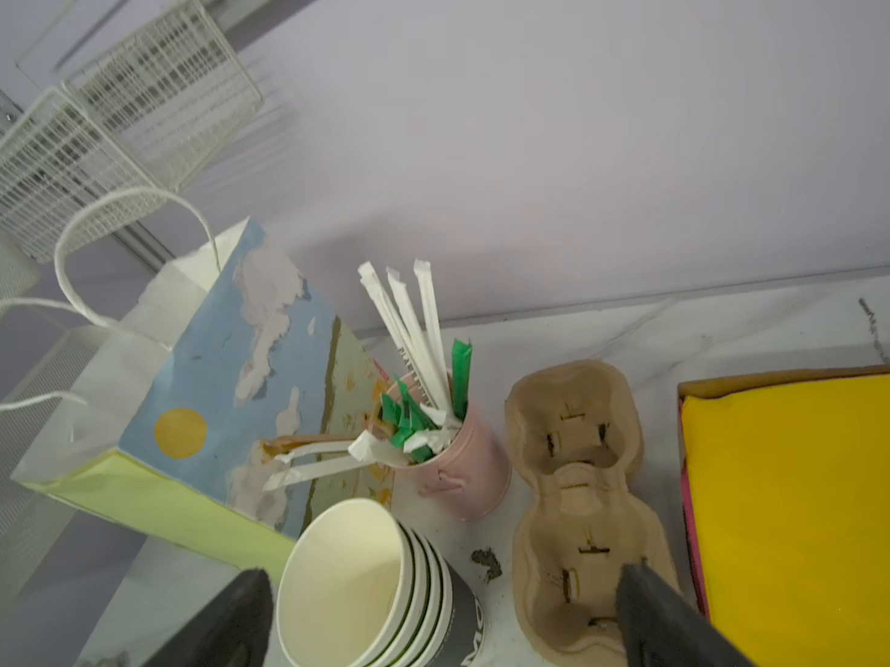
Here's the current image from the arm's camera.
What forward advance puts the fingertips level with the pale pink cup?
(A) 82 mm (B) 129 mm (C) 202 mm (D) 317 mm
(C)
Left or right: where is the pale pink cup relative to the jaws?
(A) left (B) right
(B)
